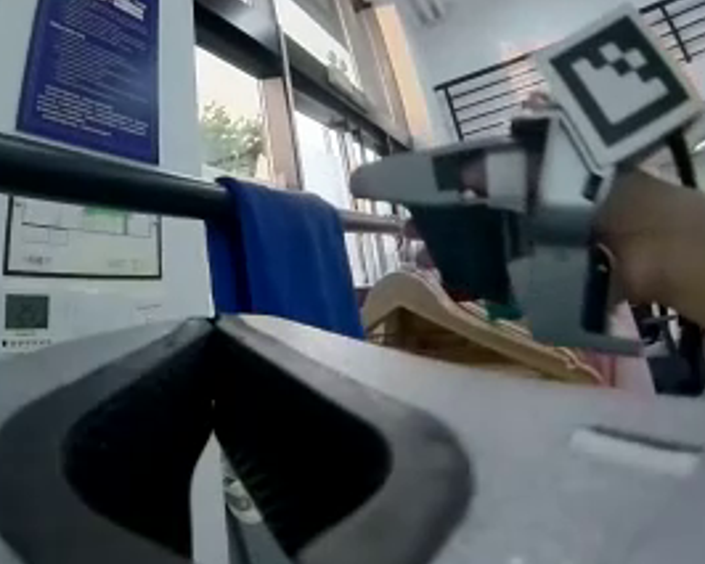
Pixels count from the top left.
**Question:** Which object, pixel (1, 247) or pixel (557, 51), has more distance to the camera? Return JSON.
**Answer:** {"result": "pixel (1, 247)"}

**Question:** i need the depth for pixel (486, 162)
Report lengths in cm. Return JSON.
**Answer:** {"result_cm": 21.2}

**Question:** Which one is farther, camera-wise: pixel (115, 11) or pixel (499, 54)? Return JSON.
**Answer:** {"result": "pixel (499, 54)"}

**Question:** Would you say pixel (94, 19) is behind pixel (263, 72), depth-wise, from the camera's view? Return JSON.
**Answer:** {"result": false}

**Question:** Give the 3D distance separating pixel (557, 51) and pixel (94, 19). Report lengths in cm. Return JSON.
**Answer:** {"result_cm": 76.5}

